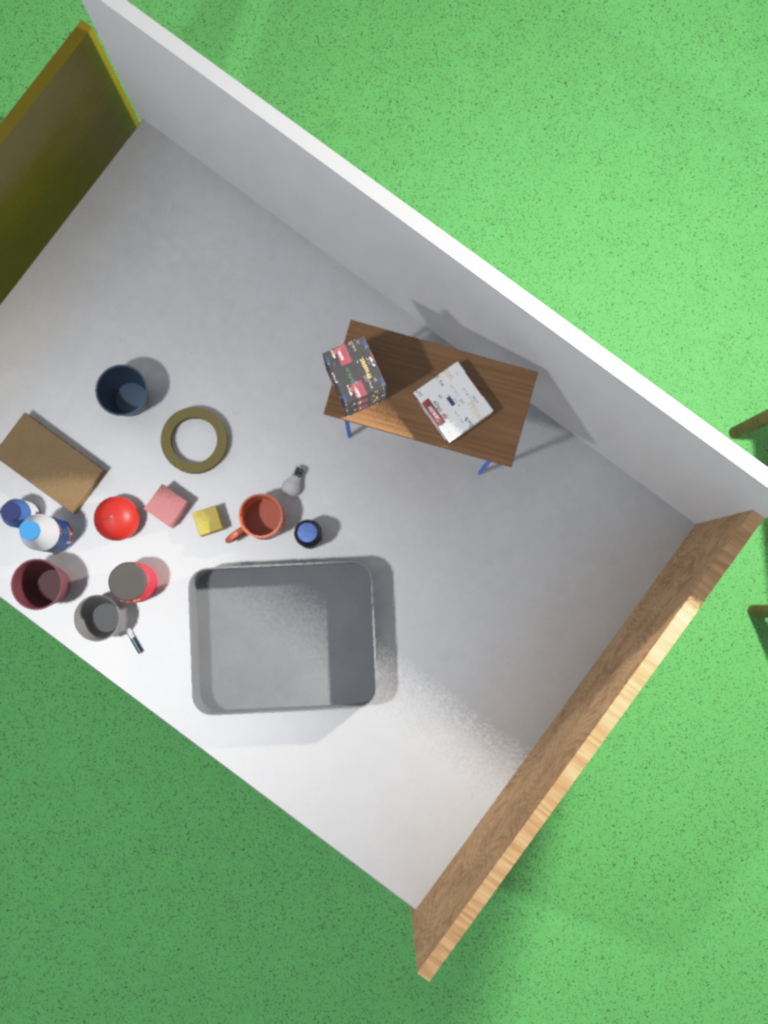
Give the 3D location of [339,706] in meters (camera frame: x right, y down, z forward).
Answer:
(-0.071, 0.310, 2.149)

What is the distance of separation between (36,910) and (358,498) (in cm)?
122.9

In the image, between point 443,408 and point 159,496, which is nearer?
point 443,408

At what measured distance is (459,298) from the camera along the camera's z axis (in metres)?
1.920

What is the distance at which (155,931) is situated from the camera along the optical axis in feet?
9.165

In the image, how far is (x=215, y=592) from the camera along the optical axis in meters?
2.208

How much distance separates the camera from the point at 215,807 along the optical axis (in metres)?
2.811

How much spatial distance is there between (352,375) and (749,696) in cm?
142.9

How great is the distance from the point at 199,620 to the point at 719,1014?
1.439 m

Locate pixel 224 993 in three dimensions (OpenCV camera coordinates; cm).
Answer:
(-33.0, 99.5, 278.6)

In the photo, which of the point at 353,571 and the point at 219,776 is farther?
the point at 219,776

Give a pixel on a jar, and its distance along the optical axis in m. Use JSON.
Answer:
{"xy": [133, 582], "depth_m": 2.111}

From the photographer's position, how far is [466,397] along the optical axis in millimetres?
1897

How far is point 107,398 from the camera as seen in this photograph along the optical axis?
2187mm

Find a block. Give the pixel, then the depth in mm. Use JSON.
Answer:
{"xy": [208, 521], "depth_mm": 2179}

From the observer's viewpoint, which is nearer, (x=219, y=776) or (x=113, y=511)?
(x=113, y=511)

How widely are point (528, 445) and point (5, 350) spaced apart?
2.893ft

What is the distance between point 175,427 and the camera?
7.267 feet

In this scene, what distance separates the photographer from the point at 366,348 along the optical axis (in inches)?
70.99
